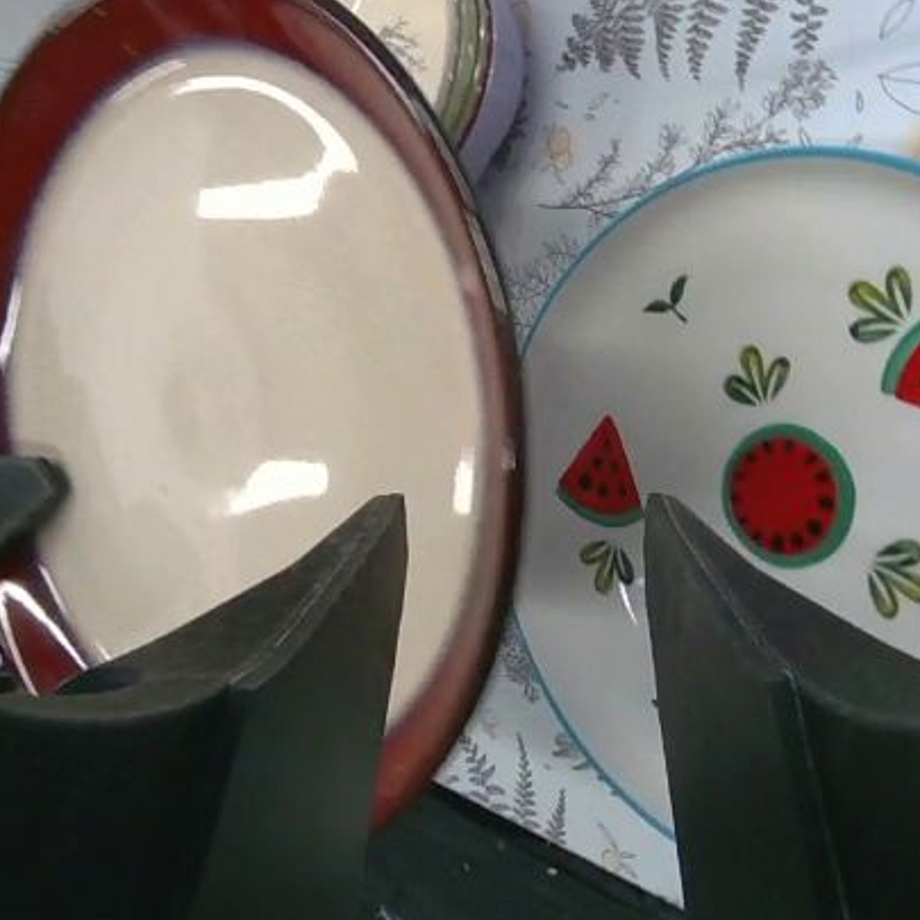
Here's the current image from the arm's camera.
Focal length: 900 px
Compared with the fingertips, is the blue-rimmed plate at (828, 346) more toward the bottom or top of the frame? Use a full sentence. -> The blue-rimmed plate at (828, 346) is closer to the top edge than the fingertips.
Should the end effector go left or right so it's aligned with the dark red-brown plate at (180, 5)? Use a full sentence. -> To grasp the dark red-brown plate at (180, 5), the jaws have to slide left.
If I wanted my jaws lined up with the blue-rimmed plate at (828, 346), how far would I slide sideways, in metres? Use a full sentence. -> The lateral move that lines the hand up with the blue-rimmed plate at (828, 346) is 0.084 metres right.
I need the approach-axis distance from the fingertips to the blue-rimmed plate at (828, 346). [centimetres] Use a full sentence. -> Along the tool axis, the blue-rimmed plate at (828, 346) sits beyond the tool tip by 9.1 centimetres.
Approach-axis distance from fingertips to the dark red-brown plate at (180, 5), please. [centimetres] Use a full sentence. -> The forward distance from the fingertips along the gripper's axis to the dark red-brown plate at (180, 5) is 10.5 centimetres.
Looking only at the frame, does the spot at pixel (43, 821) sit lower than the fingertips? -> Yes.
